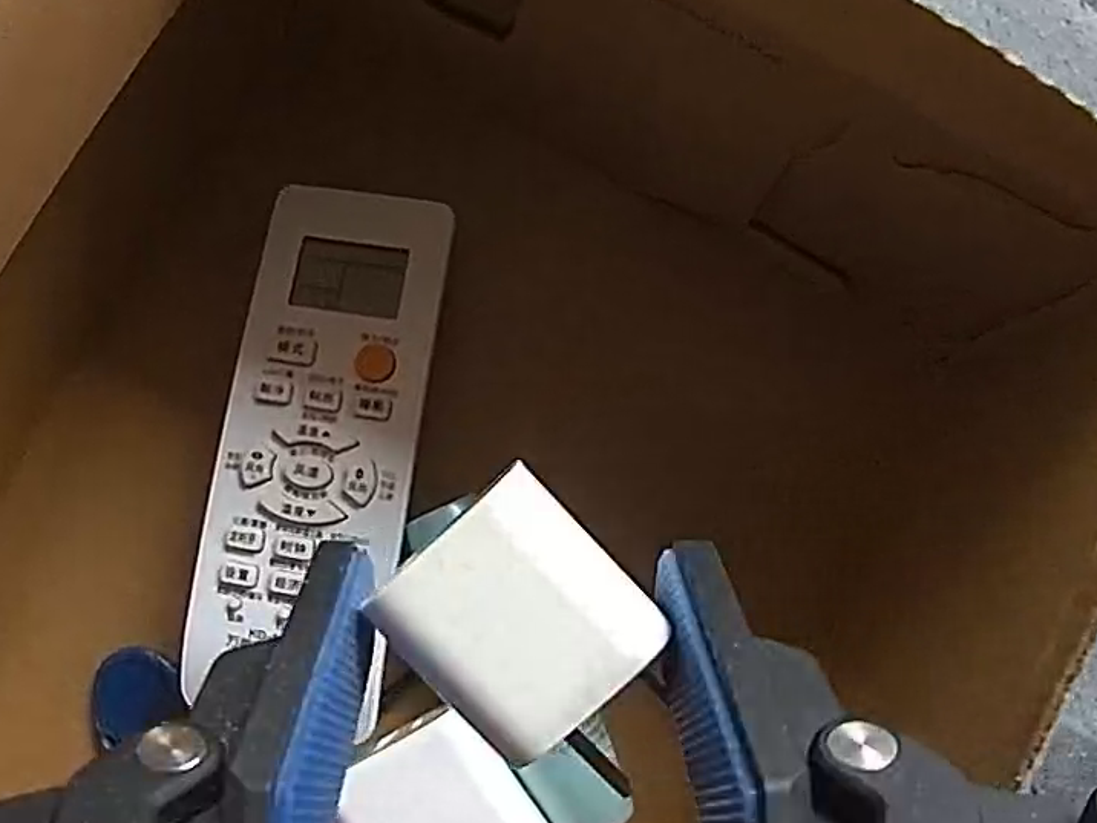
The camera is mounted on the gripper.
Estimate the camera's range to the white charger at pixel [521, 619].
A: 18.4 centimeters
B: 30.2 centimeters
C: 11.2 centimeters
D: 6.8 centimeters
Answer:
C
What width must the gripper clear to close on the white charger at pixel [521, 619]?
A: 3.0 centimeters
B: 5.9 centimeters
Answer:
A
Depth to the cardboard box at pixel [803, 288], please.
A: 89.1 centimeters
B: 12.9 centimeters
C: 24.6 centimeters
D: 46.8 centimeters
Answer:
C
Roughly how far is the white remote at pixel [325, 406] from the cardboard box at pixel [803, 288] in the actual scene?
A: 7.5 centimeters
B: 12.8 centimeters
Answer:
B
